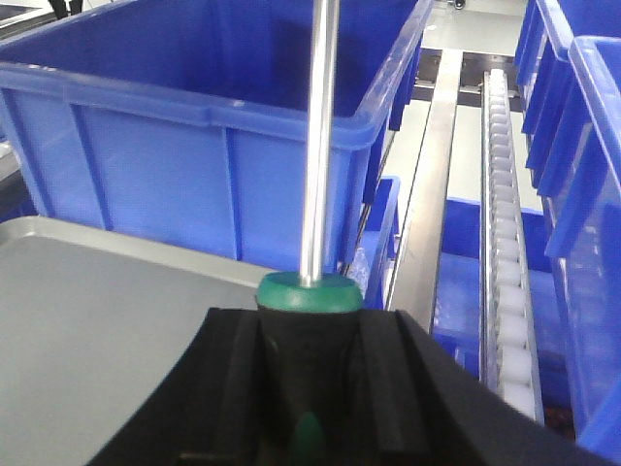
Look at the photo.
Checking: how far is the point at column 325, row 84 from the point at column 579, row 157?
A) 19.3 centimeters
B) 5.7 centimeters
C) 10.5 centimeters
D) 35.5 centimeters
D
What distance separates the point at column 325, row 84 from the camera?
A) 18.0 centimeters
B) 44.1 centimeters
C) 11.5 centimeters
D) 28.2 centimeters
C
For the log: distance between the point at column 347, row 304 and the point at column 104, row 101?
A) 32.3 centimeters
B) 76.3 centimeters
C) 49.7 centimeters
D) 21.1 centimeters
A
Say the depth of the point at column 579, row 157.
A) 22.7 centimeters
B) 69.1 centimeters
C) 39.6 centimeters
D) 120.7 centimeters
C
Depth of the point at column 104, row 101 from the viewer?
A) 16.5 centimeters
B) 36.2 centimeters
B
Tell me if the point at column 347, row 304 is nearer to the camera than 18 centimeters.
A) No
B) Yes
B
